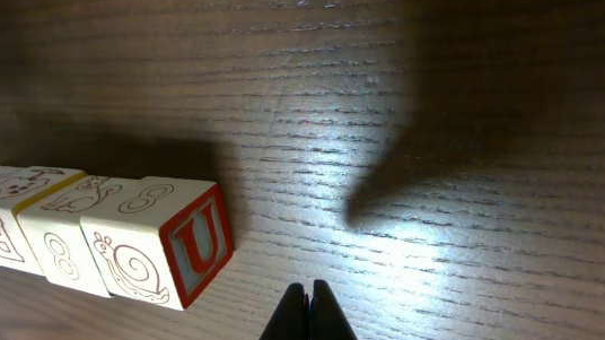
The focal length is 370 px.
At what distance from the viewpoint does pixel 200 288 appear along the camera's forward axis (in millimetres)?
113

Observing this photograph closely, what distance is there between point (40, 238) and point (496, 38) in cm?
14.0

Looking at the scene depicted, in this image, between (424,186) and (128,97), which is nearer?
(424,186)

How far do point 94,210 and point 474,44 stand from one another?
112mm

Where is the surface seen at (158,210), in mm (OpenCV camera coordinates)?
(-42, 12, 105)

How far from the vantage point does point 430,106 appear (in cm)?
8.6

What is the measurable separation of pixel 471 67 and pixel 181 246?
8.8 centimetres

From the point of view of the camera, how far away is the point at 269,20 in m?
0.091

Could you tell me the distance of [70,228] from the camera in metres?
0.108

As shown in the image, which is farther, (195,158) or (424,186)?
(195,158)

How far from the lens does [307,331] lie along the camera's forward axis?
0.262ft

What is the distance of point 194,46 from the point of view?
0.334 feet

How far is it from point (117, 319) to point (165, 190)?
0.108m

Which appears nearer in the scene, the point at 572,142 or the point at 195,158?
the point at 572,142

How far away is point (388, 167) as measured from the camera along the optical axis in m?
0.096

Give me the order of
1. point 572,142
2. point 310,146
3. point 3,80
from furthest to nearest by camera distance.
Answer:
point 3,80 > point 310,146 > point 572,142

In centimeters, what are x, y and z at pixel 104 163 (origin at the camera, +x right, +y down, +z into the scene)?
(-7.4, -0.2, 13.6)

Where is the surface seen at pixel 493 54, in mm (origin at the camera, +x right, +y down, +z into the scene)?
(40, -24, 77)

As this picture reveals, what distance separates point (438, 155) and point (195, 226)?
7.2cm

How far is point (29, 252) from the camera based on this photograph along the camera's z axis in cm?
12.3

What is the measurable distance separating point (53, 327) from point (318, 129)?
22.0cm

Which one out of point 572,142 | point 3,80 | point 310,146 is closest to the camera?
point 572,142

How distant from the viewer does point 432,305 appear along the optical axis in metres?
0.109
